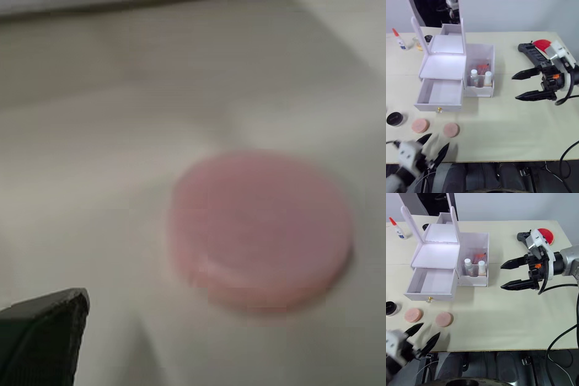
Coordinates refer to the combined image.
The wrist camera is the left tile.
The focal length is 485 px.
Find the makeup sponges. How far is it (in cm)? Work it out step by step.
Position in the image: (259, 229)
Opposite edges: (167, 232), (353, 232)
Size in the image = 353 − 167 = 186 px
Actual size ≈ 5.3 cm
Distance from the camera = focal length × actual size ÷ size in the image = 485 × 5.3 ÷ 186 = 13.8 cm
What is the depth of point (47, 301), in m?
0.088
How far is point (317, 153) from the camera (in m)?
0.172
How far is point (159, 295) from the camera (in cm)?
13.1
